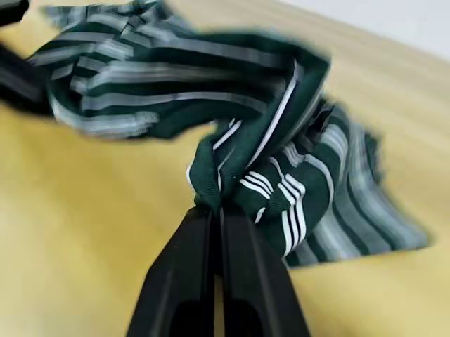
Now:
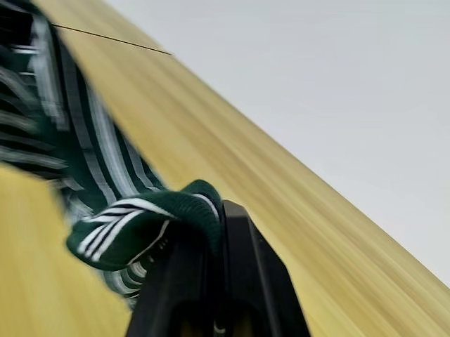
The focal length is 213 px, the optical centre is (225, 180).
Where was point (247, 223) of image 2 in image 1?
on the gripper
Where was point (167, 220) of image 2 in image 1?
on the gripper
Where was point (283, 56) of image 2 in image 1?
out of view
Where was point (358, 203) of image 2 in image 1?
out of view
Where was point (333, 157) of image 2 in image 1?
out of view
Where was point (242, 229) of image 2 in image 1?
on the gripper
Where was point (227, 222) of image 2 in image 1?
on the gripper
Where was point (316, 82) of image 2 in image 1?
out of view
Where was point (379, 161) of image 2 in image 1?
out of view
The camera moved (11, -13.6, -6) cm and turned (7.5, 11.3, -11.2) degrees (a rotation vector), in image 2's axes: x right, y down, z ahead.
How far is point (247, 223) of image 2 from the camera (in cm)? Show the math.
In image 1: it moves with the camera, so can't triangulate
Estimated depth ≈ 7.1 cm
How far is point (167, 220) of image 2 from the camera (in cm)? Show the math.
In image 1: it moves with the camera, so can't triangulate
Estimated depth ≈ 6.4 cm
